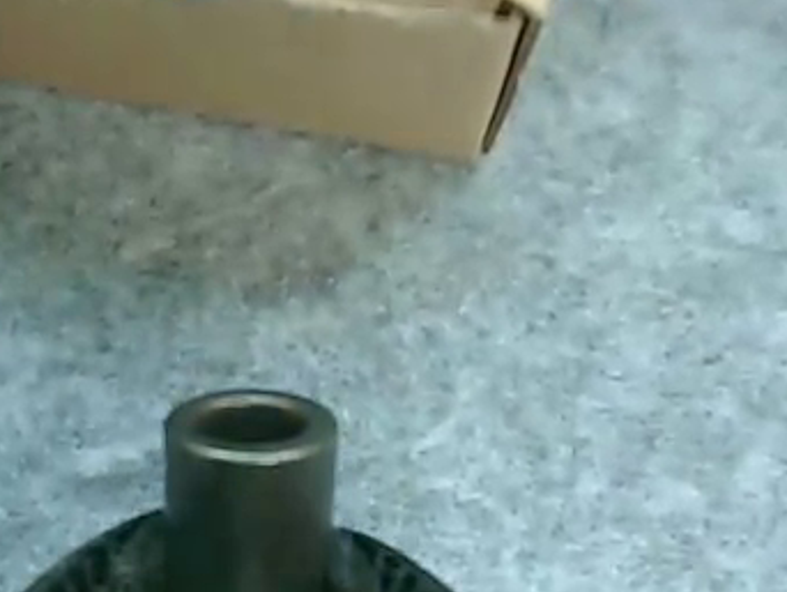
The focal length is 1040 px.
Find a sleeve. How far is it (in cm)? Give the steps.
Pixel: (249, 563)
Endpoints: (164, 565), (339, 565)
Span in pixels = 339 - 164 = 175 px
Actual span ≈ 2.0 cm
Distance = focal length * actual span / span in pixels = 1040 * 2.0 / 175 = 11.9 cm
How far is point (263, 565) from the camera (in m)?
0.110
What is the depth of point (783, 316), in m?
0.164
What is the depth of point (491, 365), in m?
0.165
